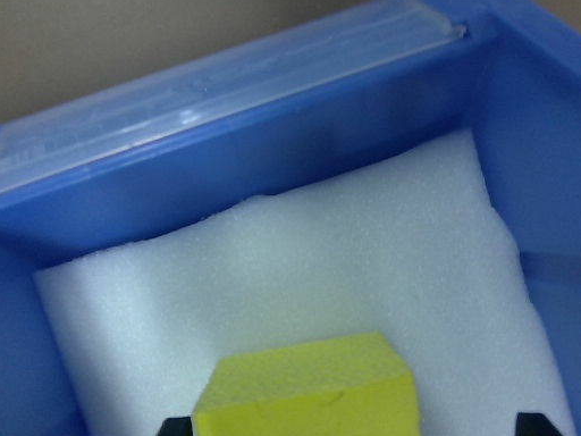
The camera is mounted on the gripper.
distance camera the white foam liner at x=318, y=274 0.194 m.
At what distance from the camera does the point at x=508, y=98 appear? 0.163 m.
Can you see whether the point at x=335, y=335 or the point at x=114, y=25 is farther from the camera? The point at x=114, y=25.
